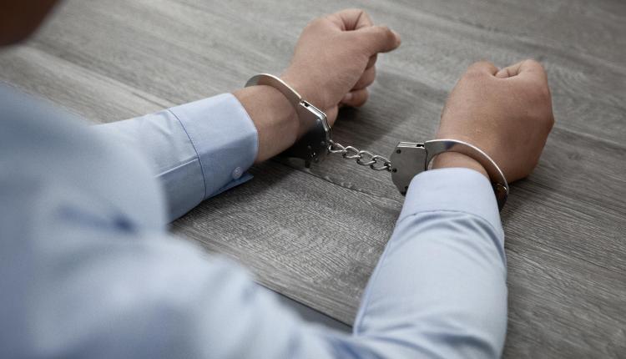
The length of the handcuff chain near (360,157) is about 57 mm.
From the image, the width of the handcuff chain near (360,157) is estimated at 12 mm.
The estimated width of the shirt cuff near (219,140) is 74 mm.
The straight-line distance between the handcuff chain near (360,157) and the shirt cuff near (219,140) is 130 mm.
The distance between the camera and the handcuff chain near (360,157) comes out to 865 mm.
From the viewpoint of this photo, the shirt cuff near (219,140) is 811 mm away.
